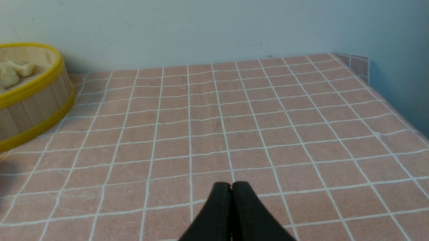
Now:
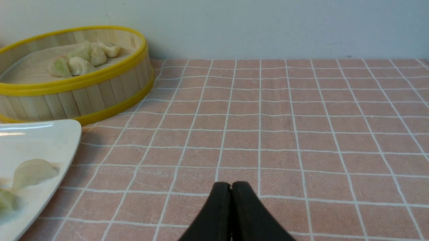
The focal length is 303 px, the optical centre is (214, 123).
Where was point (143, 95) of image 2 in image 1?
[64, 113]
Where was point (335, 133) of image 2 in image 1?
[260, 130]
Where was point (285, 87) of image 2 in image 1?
[213, 90]
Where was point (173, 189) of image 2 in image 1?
[100, 210]
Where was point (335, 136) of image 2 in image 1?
[261, 133]
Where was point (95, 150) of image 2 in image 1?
[11, 179]
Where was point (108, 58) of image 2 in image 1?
[21, 78]
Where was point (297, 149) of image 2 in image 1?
[226, 150]
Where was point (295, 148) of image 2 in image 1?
[225, 149]
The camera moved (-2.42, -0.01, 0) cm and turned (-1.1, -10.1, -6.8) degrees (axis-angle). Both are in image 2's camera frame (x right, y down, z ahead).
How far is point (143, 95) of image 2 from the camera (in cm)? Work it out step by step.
Same point in image 1: (64, 113)
Lens distortion: small
Without the rotation = (64, 113) rotated by (1.1, 10.1, 6.8) degrees = (128, 95)
Parallax in x = 128 - 143 = -15 px
Pixels from centre = 128 - 214 = -86 px
Depth = (focal length × move right - pixels from centre × move ahead) / parallax = (303 × (-2.42) - (-86) × 0) / (-15) = (-733.26 - 0) / (-15) = -733.26 / (-15) = 48.9 cm
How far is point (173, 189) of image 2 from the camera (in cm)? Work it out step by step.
Same point in image 1: (100, 210)
Lens distortion: small
Without the rotation = (100, 210) rotated by (1.1, 10.1, 6.8) degrees = (150, 189)
Parallax in x = 150 - 173 = -23 px
Pixels from centre = 150 - 214 = -64 px
Depth = (focal length × move right - pixels from centre × move ahead) / parallax = (303 × (-2.42) - (-64) × 0) / (-23) = (-733.26 - 0) / (-23) = -733.26 / (-23) = 31.9 cm
